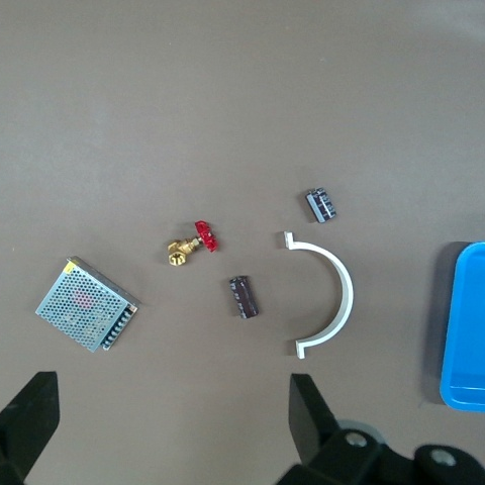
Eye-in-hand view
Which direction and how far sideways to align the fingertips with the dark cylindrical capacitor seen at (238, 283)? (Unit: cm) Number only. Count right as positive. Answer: 7.2
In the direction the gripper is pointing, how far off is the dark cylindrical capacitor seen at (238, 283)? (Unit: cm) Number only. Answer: 43.6
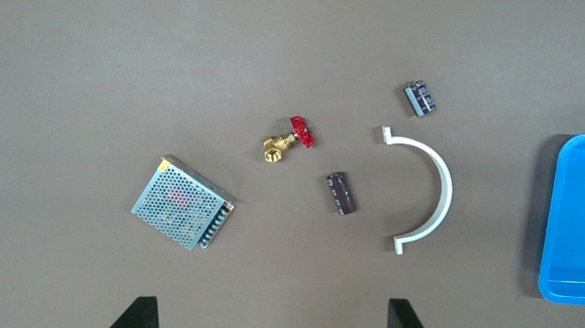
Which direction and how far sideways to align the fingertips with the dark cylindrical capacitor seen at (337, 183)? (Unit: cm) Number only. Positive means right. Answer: 7.1
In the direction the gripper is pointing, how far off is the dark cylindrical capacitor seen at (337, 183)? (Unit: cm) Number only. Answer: 42.7
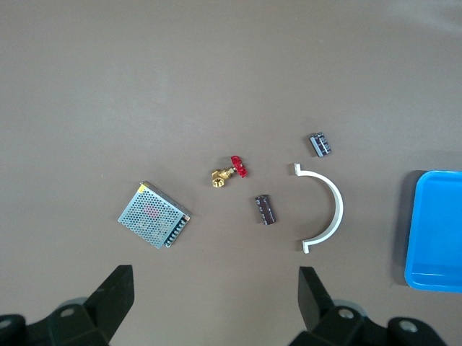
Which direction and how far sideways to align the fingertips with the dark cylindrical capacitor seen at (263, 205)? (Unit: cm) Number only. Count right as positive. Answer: 7.5
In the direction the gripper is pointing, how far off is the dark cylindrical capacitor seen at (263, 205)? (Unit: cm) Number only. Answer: 44.0
